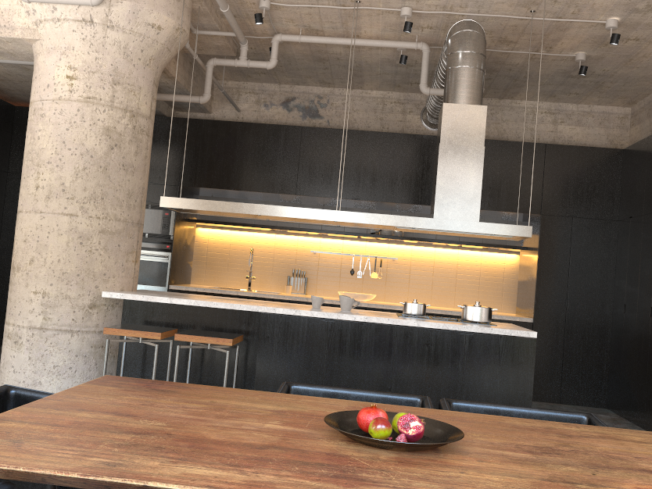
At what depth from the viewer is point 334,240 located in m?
9.34

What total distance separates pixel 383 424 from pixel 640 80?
7.25 meters

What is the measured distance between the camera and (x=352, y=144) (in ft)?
27.4

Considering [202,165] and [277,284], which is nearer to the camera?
[202,165]

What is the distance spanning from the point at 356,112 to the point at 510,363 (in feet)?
16.2

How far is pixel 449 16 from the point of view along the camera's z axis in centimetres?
656

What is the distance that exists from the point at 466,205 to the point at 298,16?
2677mm

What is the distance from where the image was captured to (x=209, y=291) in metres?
8.42

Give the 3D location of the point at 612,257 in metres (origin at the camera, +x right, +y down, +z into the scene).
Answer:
(3.33, 0.15, 8.09)

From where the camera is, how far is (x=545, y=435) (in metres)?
2.47

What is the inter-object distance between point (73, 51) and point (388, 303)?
4860 mm

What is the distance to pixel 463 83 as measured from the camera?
5874 millimetres

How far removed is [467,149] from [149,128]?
2.81 meters

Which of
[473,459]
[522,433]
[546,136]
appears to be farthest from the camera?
[546,136]

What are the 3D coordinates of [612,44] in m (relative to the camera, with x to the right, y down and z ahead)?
(2.61, -1.83, 6.33)

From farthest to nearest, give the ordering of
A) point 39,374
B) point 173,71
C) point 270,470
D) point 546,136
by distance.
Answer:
point 546,136, point 173,71, point 39,374, point 270,470

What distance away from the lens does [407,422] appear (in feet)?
6.96

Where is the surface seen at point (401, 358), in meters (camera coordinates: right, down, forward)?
(0.59, 0.90, 5.48)

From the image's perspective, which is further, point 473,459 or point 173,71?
point 173,71

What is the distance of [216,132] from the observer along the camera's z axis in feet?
27.8

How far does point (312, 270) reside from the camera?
934 cm

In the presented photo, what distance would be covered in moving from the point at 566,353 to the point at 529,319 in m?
0.56

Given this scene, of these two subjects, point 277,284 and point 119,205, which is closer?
point 119,205
